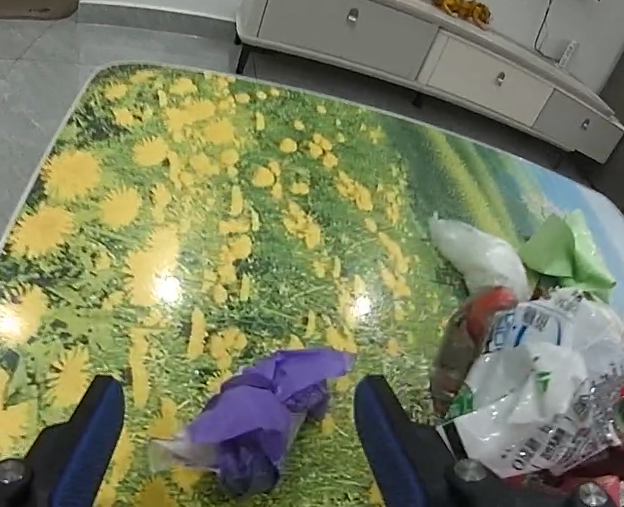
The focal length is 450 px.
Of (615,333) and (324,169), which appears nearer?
(615,333)

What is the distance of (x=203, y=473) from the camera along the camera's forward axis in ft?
0.45

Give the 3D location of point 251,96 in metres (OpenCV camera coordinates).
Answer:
(-0.042, -0.117, 0.318)

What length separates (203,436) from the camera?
114 mm

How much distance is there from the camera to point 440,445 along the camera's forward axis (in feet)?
0.29

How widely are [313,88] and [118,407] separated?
4.922 ft

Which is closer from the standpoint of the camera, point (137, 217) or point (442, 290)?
point (137, 217)

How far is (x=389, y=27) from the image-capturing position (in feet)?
4.40

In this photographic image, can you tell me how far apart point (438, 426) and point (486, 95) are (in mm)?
1689

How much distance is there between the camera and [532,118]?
167.2 cm

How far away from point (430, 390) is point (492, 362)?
39mm

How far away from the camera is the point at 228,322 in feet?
0.60

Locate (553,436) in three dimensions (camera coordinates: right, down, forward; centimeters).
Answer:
(9.4, 6.7, 14.2)

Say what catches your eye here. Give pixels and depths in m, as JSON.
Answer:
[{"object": "white printed plastic bag", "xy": [538, 378], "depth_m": 0.139}, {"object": "glossy table", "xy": [172, 210], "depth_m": 0.214}, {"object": "crumpled purple paper", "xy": [253, 429], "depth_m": 0.116}, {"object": "low TV cabinet", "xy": [430, 42], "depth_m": 1.391}]

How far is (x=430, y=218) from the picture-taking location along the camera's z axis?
277 mm

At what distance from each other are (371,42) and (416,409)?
4.672ft

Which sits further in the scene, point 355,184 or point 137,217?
point 355,184

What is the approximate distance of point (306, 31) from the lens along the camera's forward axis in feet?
4.30
